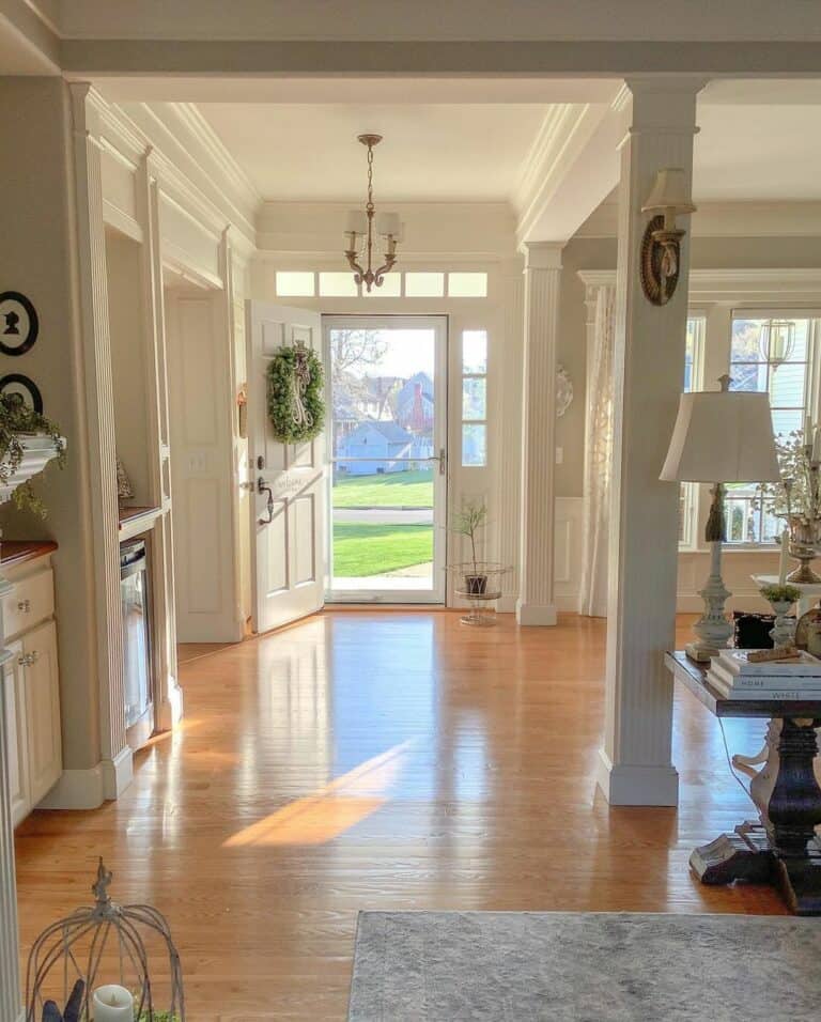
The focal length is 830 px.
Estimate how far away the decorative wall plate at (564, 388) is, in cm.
610.5
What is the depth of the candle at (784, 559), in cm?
389.1
